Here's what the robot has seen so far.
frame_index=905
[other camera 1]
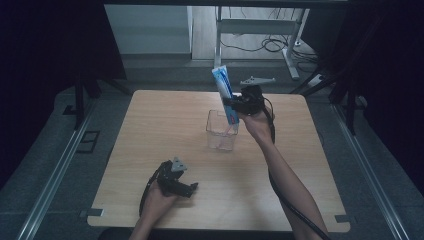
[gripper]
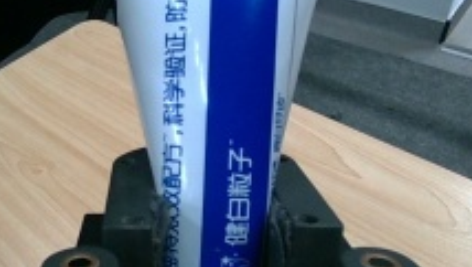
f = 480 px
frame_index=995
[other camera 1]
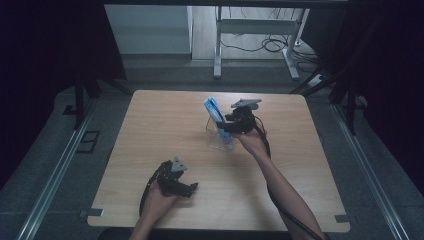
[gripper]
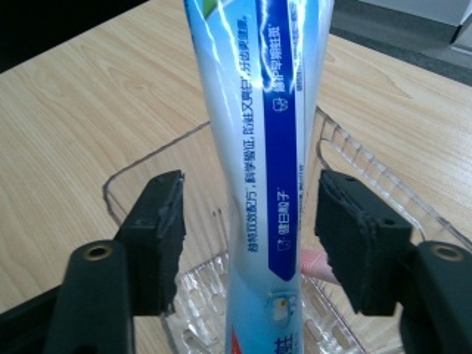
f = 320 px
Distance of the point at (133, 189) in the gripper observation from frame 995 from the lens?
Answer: 132 millimeters.
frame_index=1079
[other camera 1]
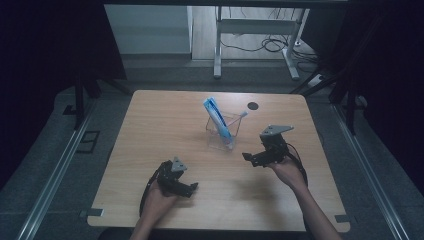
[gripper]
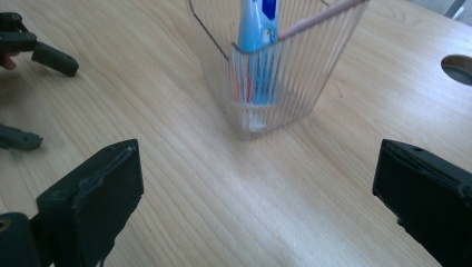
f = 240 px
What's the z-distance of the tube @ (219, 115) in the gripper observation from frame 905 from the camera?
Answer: 77 millimeters.
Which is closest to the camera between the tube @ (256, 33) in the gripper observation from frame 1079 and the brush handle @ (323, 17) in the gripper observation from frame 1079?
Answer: The brush handle.
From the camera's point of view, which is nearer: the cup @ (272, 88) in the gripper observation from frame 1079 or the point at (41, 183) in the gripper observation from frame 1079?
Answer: The cup @ (272, 88) in the gripper observation from frame 1079.
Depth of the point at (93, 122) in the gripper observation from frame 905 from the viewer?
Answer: 436 millimeters.
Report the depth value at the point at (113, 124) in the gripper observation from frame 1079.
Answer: 239 millimeters.
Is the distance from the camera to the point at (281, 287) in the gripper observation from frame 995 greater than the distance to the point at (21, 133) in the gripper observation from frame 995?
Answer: Nope.
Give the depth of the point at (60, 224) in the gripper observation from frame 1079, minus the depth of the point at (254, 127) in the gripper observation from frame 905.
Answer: -24 millimeters.
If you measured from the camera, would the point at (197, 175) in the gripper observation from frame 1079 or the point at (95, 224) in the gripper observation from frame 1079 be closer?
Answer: The point at (95, 224) in the gripper observation from frame 1079.
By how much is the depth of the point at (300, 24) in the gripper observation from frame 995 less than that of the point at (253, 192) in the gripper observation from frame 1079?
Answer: 120 millimeters.
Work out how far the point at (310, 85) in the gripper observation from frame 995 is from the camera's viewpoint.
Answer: 85 millimeters.
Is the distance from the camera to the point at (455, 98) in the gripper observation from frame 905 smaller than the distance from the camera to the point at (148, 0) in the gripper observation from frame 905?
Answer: Nope.
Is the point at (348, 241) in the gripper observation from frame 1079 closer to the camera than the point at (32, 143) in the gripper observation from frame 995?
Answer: Yep.
